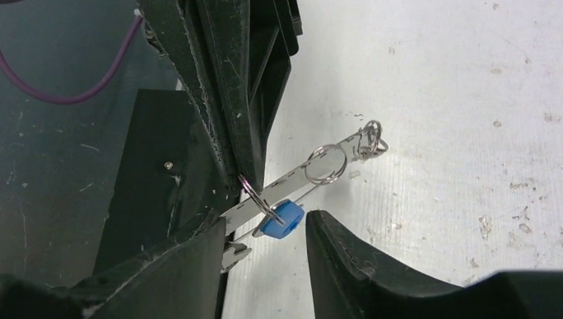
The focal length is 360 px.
The range from the camera to the spot at (65, 252) is 35.5 cm.
The depth of the spot at (76, 165) minus the depth of the spot at (238, 163) comes out to 23.6 cm.
Of the two, the spot at (13, 164) and the spot at (445, 232), the one nearest the camera is the spot at (445, 232).
From the lens, the spot at (290, 152) is about 36.3 cm away.
The spot at (32, 205) has a depth from the camera of 37.7 cm.
